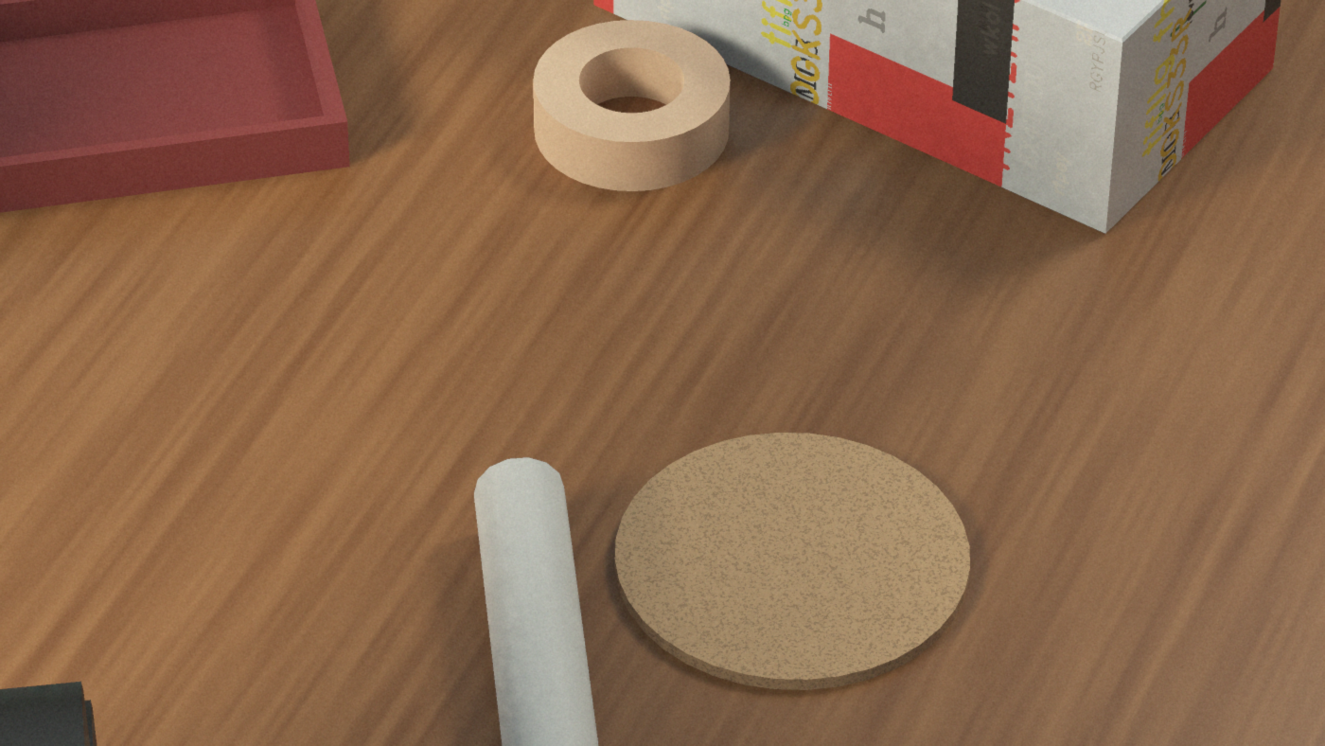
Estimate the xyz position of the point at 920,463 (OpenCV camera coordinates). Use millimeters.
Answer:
(73, 26, 1340)

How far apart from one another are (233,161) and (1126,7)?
0.890ft

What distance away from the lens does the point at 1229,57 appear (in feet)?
4.726

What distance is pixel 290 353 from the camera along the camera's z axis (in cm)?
137.4

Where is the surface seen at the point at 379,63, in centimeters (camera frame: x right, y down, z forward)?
(-8.8, -9.6, 147.5)

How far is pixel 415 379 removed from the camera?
1.366m

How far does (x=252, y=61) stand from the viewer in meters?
1.471

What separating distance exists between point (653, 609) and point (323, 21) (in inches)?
11.24

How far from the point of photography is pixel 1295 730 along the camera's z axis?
1.263 metres

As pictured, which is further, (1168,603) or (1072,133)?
(1072,133)

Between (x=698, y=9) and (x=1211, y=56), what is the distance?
160 millimetres

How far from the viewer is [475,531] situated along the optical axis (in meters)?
1.319

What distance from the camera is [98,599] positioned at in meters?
1.298

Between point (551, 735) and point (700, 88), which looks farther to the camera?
point (700, 88)

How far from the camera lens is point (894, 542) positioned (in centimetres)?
131.0

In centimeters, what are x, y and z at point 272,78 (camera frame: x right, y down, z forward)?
(-12.0, -9.1, 146.4)

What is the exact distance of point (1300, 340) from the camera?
1.380 m

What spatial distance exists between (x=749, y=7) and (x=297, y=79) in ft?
0.463

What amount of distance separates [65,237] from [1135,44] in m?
0.321

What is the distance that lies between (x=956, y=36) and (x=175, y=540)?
0.921 ft
